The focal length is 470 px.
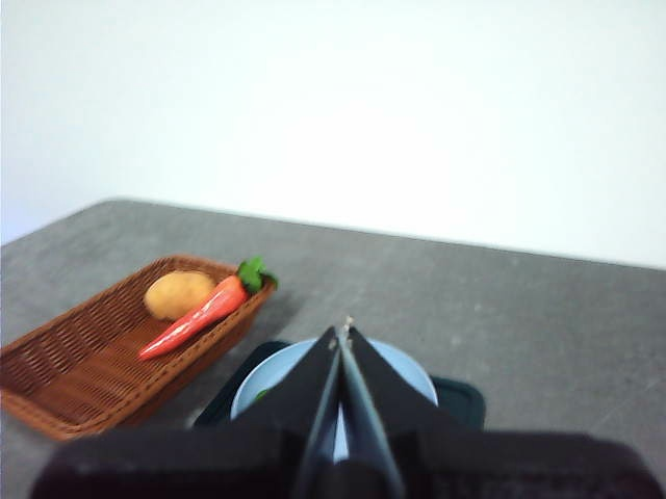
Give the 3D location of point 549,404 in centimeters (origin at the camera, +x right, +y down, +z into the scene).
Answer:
(21.3, 16.1, 48.2)

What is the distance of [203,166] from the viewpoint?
945 mm

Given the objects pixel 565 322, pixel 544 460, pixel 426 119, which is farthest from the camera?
pixel 426 119

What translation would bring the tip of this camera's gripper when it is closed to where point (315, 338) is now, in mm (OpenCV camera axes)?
(-33, 85, 472)

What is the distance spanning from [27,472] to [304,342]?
0.934 ft

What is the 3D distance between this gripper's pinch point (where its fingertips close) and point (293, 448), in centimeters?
5.7

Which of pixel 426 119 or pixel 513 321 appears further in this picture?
pixel 426 119

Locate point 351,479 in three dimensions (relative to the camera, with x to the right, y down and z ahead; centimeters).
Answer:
(0.2, 3.8, 7.7)

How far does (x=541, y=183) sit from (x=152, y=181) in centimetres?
76.8

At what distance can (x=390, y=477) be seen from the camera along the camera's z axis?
0.073 metres

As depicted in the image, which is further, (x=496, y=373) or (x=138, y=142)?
(x=138, y=142)

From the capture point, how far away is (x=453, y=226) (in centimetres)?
80.7

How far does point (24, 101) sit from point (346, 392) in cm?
118.4

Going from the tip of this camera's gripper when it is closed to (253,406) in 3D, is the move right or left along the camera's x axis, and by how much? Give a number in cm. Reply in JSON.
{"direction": "left", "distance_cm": 1.7}

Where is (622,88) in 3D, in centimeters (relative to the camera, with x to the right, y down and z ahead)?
(37.2, -21.1, 62.3)

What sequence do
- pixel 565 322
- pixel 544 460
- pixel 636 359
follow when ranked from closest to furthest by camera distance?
1. pixel 544 460
2. pixel 636 359
3. pixel 565 322

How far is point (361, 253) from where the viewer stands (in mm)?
797

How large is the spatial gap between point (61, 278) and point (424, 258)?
584 millimetres

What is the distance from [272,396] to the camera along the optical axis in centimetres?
8.9

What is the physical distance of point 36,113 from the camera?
101.8 centimetres

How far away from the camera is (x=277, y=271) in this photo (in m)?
0.750

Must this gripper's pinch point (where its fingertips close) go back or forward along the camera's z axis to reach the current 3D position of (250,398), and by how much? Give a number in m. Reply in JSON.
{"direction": "forward", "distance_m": 0.340}

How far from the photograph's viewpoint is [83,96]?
0.960m

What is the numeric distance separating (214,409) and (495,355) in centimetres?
32.1

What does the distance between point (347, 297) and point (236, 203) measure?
0.394 metres

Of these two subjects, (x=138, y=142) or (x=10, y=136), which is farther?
(x=10, y=136)

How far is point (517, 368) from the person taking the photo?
0.531 meters
